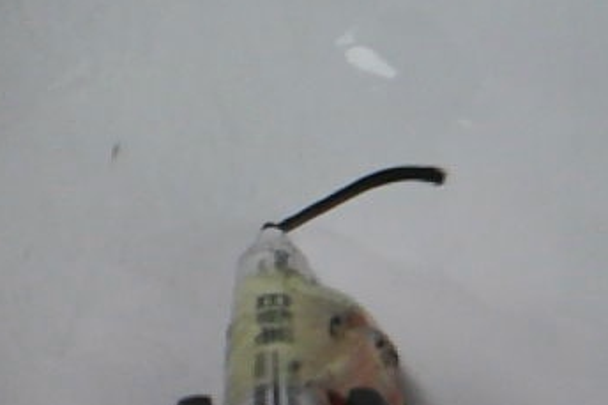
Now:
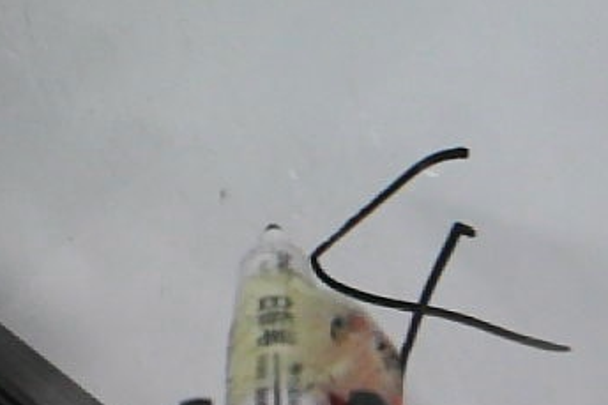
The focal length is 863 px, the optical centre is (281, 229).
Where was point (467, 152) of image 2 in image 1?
[442, 177]
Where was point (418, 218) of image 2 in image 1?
[357, 250]
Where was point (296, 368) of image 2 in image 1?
moved
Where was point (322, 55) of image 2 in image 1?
out of view
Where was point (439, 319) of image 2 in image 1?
hidden
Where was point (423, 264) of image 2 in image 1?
hidden
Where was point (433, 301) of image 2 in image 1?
hidden
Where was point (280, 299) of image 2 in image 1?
moved
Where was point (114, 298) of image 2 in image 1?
out of view
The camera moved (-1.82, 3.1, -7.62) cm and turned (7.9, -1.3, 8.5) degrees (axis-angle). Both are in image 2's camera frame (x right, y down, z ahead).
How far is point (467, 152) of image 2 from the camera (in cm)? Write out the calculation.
Same point in image 1: (442, 177)
Lens distortion: small
With the camera's turn undone = (442, 177) rotated by (-7.9, 1.3, -8.5) degrees = (462, 271)
Disparity in y = 271 - 152 = 119 px
Pixels from centre = 271 - 229 = 42 px
Depth = (focal length × move down - pixels from centre × move ahead) / disparity = (863 × 3.1 - 42 × (-7.62)) / 119 = (2675.3 - (-320.04)) / 119 = 2995.34 / 119 = 25.2 cm
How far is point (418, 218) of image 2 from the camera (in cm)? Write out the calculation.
Same point in image 1: (357, 250)
Lens distortion: small
With the camera's turn undone = (357, 250) rotated by (-7.9, 1.3, -8.5) degrees = (389, 357)
Disparity in y = 357 - 218 = 139 px
Pixels from centre = 357 - 229 = 128 px
Depth = (focal length × move down - pixels from centre × move ahead) / disparity = (863 × 3.1 - 128 × (-7.62)) / 139 = (2675.3 - (-975.36)) / 139 = 3650.66 / 139 = 26.3 cm
